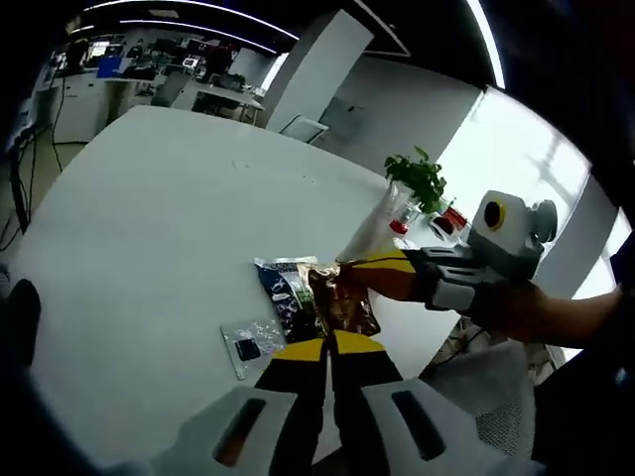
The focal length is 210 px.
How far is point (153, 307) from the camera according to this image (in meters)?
0.16

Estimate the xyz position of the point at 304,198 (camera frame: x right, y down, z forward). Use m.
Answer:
(-0.047, -0.100, 0.538)

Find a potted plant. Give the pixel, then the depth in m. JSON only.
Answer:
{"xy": [422, 178], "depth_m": 0.940}

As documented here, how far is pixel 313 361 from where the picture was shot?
7.5cm

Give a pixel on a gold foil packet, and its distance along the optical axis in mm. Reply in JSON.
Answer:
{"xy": [342, 299], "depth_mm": 142}

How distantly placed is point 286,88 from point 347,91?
1.48m

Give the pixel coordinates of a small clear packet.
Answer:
(246,347)

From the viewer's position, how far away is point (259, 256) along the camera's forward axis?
30.6 cm

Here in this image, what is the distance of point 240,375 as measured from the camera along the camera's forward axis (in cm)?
16.1

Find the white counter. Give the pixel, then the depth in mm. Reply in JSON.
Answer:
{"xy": [149, 228], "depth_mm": 224}

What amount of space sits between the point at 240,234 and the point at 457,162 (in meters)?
2.69

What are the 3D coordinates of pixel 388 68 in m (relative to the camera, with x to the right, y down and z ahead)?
(1.126, -2.862, 2.570)

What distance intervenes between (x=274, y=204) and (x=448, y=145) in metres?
2.63

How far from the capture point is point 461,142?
2008mm

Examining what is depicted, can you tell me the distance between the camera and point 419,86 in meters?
2.27

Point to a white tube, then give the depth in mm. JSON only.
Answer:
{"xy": [372, 226], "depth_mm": 286}

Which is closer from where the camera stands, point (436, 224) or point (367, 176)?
point (367, 176)

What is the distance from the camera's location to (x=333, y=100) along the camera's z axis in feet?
10.96

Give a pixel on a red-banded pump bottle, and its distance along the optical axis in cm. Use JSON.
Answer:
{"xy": [400, 220], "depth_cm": 32.2}

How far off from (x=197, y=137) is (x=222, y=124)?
286 mm

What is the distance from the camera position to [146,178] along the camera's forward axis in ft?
0.94

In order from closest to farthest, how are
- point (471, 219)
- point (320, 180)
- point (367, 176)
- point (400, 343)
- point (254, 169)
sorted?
point (400, 343), point (254, 169), point (320, 180), point (367, 176), point (471, 219)

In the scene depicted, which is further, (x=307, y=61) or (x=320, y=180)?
(x=307, y=61)
